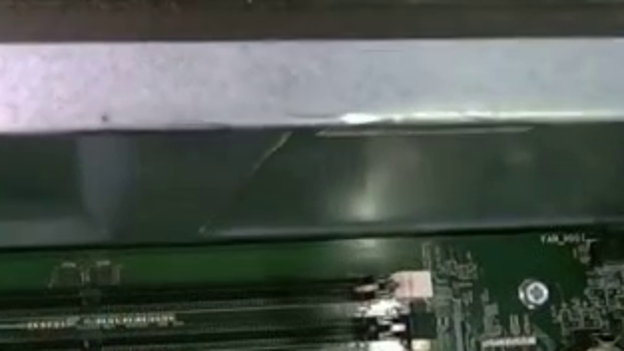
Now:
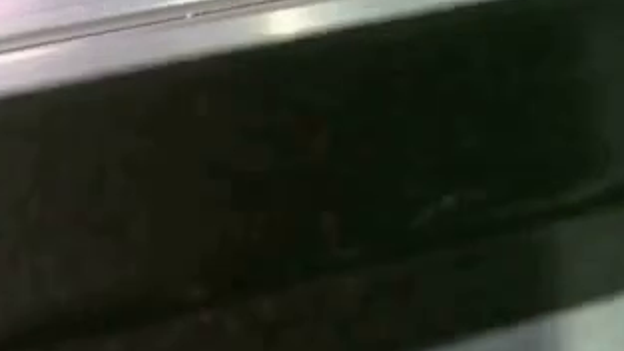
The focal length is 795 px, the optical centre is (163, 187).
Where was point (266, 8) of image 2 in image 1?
[335, 42]
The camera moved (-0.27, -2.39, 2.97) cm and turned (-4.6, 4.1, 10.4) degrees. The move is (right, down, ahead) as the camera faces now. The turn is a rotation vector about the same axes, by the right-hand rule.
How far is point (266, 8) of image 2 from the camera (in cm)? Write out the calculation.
Match in image 1: (335, 42)
Lens distortion: small
With the camera's turn undone = (335, 42) rotated by (4.6, -4.1, -10.4) degrees = (244, -47)
Disparity in y = -47 - 8 = -55 px
Pixels from centre = -47 - 187 = -234 px
Depth = (focal length × move down - pixels from centre × move ahead) / disparity = (795 × (-2.39) - (-234) × 2.97) / (-55) = (-1900.05 - (-694.98)) / (-55) = -1205.07 / (-55) = 21.9 cm
